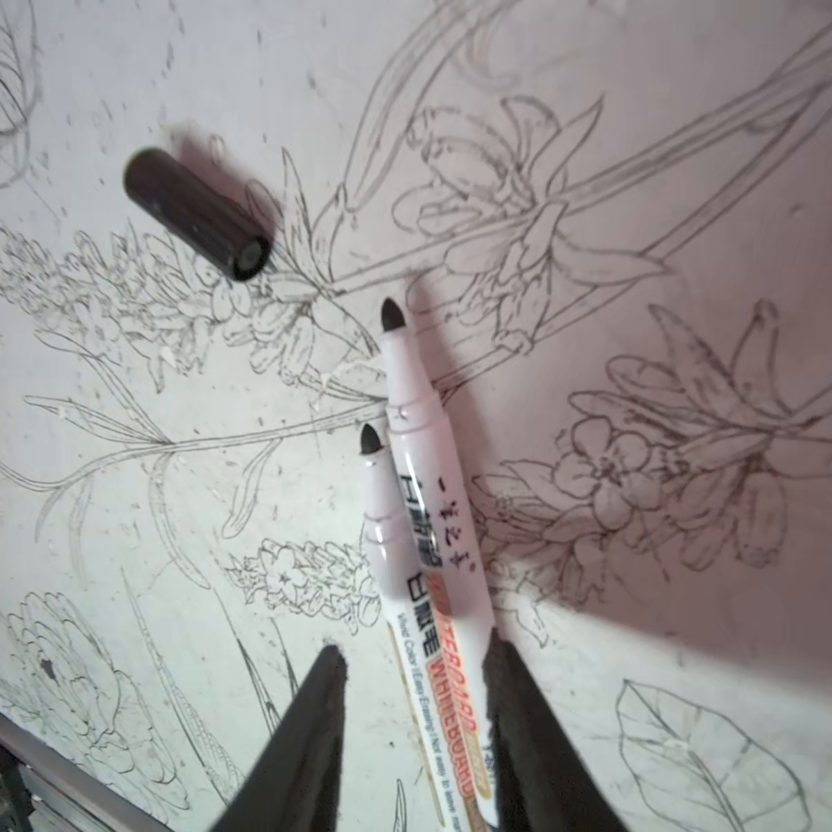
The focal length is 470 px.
<question>Find the gripper displacement, left-right and up-down in the camera view, that aligns it with the black pen cap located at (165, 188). Round it. Say it as you would aloud.</question>
<answer>five centimetres to the left, eight centimetres up</answer>
<question>How far must the end effector travel sideways and vertically to aim directly at the white pen located at (423, 448)? Round it. Say it as you would aloud.</question>
<answer>zero centimetres to the right, four centimetres up</answer>
<question>If we only count the gripper's forward direction, how far is the white pen located at (423, 448) from the fingertips? Round it. Say it as you would aloud.</question>
<answer>two centimetres</answer>
